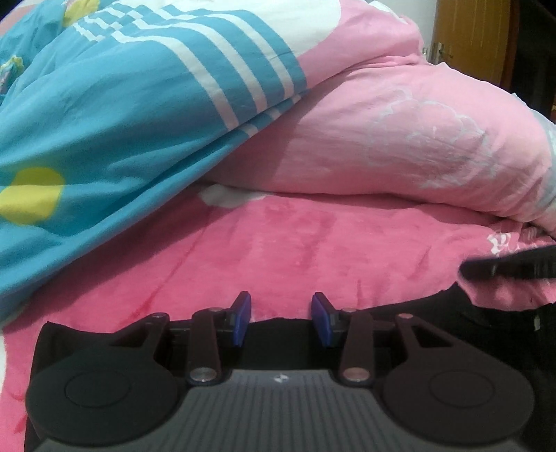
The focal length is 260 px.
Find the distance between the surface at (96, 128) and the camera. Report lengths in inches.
4.7 inches or so.
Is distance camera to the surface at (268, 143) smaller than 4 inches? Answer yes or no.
No
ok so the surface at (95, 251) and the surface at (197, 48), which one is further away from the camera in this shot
The surface at (95, 251), by depth.
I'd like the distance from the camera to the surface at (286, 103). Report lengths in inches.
Its depth is about 7.3 inches.
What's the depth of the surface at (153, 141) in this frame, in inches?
I'd estimate 5.6 inches.
